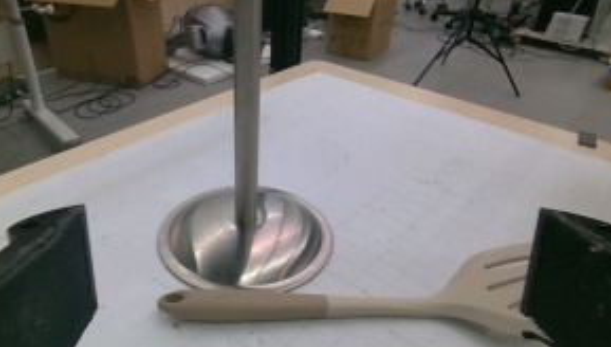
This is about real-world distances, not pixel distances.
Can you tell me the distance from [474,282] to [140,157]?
0.353m

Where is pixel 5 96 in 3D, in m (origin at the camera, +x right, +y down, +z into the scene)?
(-1.394, -0.362, 2.025)

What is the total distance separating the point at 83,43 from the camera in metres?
2.250

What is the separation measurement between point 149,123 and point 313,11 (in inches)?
132.81

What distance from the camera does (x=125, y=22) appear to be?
2137 millimetres

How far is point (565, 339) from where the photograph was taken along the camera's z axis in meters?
0.085

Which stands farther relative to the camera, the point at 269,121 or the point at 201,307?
the point at 269,121

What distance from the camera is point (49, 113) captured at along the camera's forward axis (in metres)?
1.847

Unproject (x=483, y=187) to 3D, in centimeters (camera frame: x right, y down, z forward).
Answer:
(18.2, 1.5, 49.1)

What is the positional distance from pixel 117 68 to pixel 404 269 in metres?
2.262

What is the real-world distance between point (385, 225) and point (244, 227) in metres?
0.129

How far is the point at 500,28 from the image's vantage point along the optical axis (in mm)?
3484

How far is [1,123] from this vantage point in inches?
74.22

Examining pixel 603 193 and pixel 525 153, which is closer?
pixel 603 193

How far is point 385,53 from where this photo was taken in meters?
3.058

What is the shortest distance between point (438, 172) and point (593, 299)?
1.450 feet

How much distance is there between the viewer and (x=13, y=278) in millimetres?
56

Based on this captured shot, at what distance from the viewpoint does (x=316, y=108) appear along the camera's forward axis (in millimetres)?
637

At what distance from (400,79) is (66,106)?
1.762 m

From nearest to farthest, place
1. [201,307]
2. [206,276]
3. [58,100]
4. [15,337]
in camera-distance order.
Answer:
[15,337], [201,307], [206,276], [58,100]

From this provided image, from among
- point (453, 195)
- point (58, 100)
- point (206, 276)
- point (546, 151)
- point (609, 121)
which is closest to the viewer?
point (206, 276)

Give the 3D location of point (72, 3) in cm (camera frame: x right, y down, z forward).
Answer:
(-105.2, -77.1, 202.5)

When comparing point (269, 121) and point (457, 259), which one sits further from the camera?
point (269, 121)
